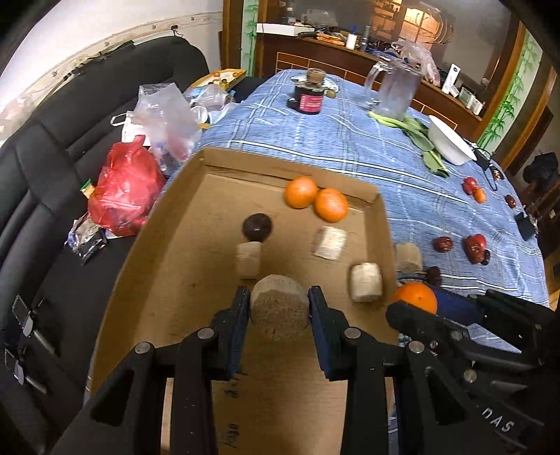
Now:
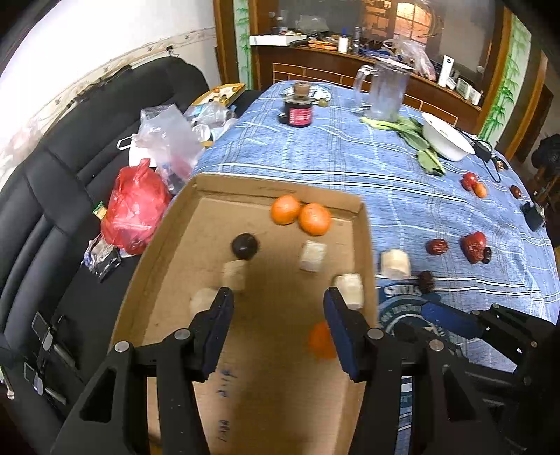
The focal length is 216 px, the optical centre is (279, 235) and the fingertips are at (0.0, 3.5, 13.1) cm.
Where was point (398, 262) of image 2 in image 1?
[413, 255]
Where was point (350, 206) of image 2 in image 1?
[366, 195]
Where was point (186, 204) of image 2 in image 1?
[190, 179]
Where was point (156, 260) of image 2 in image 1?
[154, 239]
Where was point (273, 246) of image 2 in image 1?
[287, 230]
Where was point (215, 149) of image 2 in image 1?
[222, 126]
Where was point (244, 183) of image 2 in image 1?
[257, 161]
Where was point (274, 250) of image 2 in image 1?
[289, 234]
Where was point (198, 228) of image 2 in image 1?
[203, 206]
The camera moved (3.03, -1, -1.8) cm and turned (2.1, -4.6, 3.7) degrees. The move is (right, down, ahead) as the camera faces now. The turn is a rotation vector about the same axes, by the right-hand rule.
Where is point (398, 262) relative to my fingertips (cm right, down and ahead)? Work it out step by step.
In image 1: (413, 255)
Lens distortion: too large to triangulate
Depth by eye ≈ 19.4 cm
Right of the camera ≈ 12.1 cm
Down from the camera ≈ 2.7 cm
Offset = (right, down, depth) - fingertips = (12.1, 2.7, 19.4) - (0.0, 3.5, 13.1) = (12.1, -0.8, 6.3) cm
If I closed now, would that point be between the fingertips? no
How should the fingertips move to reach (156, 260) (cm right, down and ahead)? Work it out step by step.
In image 1: (154, 239)
Lens distortion: too large to triangulate
Depth by eye ≈ 18.7 cm
Right of the camera ≈ -12.1 cm
Down from the camera ≈ 2.4 cm
Offset = (right, down, depth) - fingertips = (-12.1, 2.4, 18.7) - (0.0, 3.5, 13.1) = (-12.1, -1.1, 5.6) cm
If I closed now, would that point be between the fingertips? no
